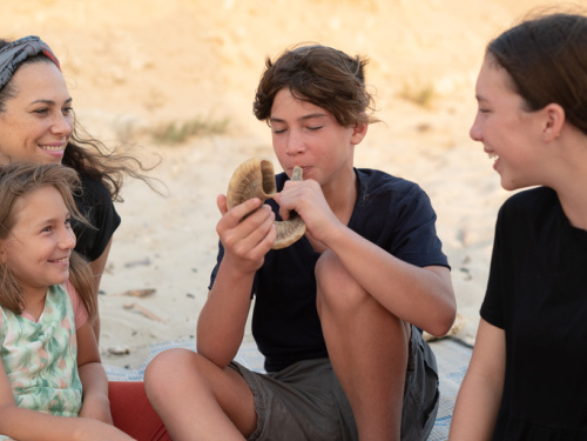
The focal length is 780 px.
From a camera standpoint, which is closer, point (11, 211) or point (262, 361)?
point (11, 211)

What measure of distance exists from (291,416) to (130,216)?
15.0 feet

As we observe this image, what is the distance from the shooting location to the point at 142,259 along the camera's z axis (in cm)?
610

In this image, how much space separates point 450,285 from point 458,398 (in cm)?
43

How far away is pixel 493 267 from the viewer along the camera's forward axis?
2513 millimetres

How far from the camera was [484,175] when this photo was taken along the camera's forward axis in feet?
27.5

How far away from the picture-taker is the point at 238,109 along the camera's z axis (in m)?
10.5

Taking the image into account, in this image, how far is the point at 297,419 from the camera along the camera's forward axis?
2.89 m

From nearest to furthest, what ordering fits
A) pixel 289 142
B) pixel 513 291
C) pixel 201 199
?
1. pixel 513 291
2. pixel 289 142
3. pixel 201 199

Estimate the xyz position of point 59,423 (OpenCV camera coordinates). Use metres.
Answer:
(-0.75, 0.65, 2.43)

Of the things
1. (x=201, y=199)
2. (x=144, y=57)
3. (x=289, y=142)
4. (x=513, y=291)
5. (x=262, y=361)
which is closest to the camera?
(x=513, y=291)

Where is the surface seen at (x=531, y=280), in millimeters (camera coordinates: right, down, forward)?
(698, 176, 2345)

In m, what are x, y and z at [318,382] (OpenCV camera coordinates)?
(0.10, 0.62, 3.01)

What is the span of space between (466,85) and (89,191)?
9.16 meters

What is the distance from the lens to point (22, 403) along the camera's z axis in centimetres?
256

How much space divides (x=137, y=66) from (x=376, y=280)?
8689 mm

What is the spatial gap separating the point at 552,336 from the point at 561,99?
661 millimetres

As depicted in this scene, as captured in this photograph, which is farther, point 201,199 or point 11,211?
point 201,199

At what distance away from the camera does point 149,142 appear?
353 inches

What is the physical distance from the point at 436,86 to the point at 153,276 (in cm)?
695

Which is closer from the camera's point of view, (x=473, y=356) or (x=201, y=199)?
(x=473, y=356)

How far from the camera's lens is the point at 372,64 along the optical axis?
11.9 meters

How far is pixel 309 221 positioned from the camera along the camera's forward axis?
2.59m
